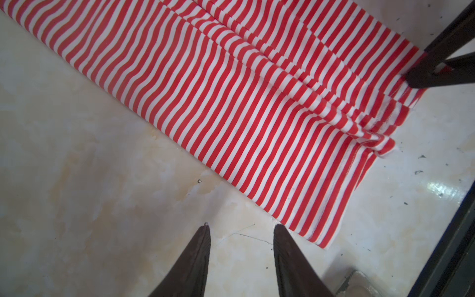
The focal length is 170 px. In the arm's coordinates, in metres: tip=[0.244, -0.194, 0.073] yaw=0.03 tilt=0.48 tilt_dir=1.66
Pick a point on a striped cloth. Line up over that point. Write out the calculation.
Striped cloth: at (271, 84)
Spot straight below the gripper: (239, 201)
Error right in the image ≈ 0.030 m
Error up in the image ≈ 0.103 m
Image right, in the arm's axes = (cos(yaw), sin(yaw)) = (cos(0.03), sin(0.03)) = (1.000, 0.030)
Image up, in the arm's axes = (-sin(yaw), cos(yaw)) = (-0.030, 1.000)
Move = error right × image right + error up × image up = 0.030 × (1.000, 0.030) + 0.103 × (-0.030, 1.000) = (0.027, 0.104) m
Target = tip + move = (0.244, -0.194) + (0.027, 0.104) = (0.271, -0.090) m
Length of the move = √(0.027² + 0.104²) = 0.107 m
Lined up to begin with (within 0.02 m)? 0.107 ≥ 0.02, so no
